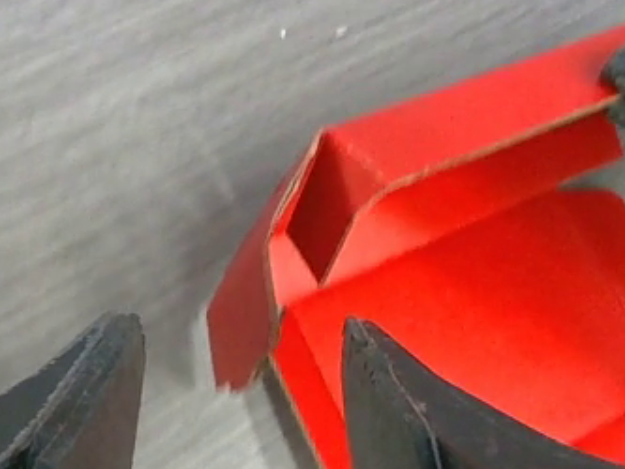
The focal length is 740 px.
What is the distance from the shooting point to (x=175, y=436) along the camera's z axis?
21.8 cm

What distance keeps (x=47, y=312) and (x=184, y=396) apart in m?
0.048

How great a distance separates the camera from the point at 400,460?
3.76 inches

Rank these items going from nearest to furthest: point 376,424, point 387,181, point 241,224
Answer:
point 376,424, point 387,181, point 241,224

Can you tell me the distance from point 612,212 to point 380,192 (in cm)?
16.7

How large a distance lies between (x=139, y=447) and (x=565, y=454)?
0.158 m

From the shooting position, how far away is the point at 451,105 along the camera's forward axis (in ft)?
0.561

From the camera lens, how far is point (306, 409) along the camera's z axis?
0.753 ft

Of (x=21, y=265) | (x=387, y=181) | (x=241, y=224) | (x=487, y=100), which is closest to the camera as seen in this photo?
(x=387, y=181)

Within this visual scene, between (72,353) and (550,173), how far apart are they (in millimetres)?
197

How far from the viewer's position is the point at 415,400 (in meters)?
0.100

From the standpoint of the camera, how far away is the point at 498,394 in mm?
253

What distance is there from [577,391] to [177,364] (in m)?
0.141

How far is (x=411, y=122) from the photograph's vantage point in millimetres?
165

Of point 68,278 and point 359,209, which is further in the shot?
point 68,278

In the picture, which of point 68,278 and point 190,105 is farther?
point 190,105

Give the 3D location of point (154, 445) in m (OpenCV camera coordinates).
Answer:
(-0.047, 0.063, 0.215)

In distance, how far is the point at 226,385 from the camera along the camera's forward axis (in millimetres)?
205

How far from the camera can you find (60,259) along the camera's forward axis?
0.214 meters

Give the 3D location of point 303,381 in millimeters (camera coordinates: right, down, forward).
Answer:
(-3, 46, 232)

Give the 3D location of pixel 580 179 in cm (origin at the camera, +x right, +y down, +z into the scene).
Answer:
(10.1, -2.1, 28.6)

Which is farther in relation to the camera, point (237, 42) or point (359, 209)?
point (237, 42)

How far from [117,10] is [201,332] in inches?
4.19
